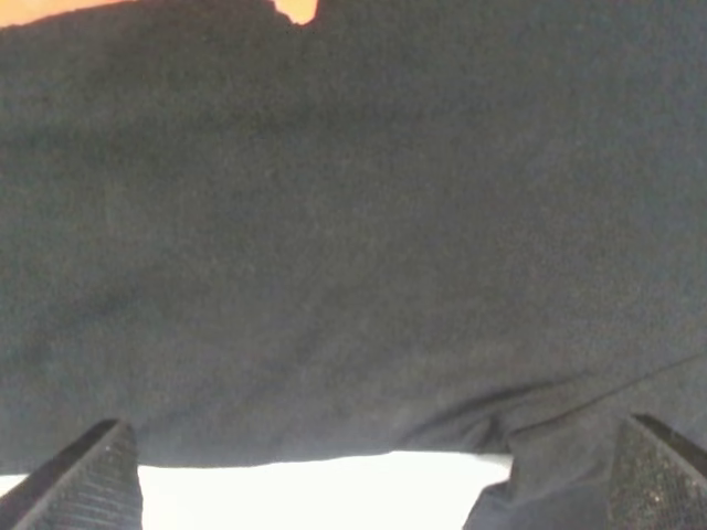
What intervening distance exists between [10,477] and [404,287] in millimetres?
117

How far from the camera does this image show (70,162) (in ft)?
0.486

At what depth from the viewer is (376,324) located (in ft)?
0.542

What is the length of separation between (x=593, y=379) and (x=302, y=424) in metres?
0.077

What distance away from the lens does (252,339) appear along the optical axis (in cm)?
16.7

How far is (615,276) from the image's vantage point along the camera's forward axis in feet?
0.529

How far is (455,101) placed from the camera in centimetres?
14.3

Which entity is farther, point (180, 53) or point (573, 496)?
point (573, 496)

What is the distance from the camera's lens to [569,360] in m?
0.172

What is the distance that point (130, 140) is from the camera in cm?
14.6

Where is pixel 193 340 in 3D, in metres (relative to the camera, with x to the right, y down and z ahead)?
(-0.040, 0.018, 0.167)

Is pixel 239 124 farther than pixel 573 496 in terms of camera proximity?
No

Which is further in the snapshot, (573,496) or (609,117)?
(573,496)

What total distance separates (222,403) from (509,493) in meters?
0.084

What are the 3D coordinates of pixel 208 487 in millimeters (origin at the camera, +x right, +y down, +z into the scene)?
(-42, 62, 191)

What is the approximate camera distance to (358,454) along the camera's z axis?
0.185m

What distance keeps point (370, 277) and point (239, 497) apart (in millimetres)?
80

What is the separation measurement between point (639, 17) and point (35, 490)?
0.135 meters

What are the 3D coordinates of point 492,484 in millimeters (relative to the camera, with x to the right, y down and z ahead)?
(38, 61, 190)

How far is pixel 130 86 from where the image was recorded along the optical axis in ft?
0.464

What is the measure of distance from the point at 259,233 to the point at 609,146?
0.080 metres
